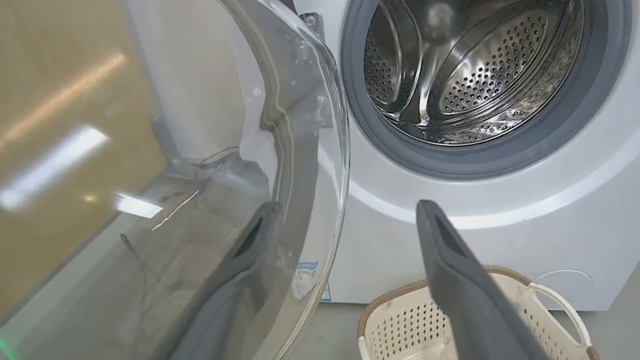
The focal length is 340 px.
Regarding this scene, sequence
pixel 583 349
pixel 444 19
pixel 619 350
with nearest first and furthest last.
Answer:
1. pixel 583 349
2. pixel 619 350
3. pixel 444 19

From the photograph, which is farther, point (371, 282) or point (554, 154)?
point (371, 282)

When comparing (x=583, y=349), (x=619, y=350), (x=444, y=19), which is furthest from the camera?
(x=444, y=19)

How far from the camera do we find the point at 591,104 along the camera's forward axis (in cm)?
40.1

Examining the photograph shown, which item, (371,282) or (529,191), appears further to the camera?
(371,282)

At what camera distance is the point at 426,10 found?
28.66 inches

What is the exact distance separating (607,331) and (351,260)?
0.516m

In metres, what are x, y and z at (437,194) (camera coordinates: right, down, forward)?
(0.184, 0.024, 0.518)

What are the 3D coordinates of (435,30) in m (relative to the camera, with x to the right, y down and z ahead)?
(0.259, -0.335, 0.743)

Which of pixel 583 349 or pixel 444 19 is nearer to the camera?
pixel 583 349

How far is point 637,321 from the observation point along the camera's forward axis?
1.871 ft

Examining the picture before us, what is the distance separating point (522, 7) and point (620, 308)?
2.154 feet

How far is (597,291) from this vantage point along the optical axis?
0.548 metres

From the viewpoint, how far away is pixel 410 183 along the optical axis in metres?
0.518

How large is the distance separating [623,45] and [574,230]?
276mm

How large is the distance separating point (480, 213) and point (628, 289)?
44.9 cm

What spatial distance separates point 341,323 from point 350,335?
40 mm

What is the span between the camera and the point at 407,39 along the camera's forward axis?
0.763 metres

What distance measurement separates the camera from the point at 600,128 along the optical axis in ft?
1.365

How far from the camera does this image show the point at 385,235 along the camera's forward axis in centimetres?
56.0

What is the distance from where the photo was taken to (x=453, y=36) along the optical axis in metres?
0.742

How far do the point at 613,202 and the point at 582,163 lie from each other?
8.1cm

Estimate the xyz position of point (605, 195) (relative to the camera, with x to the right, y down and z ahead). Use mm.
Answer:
(416, 22, 443)
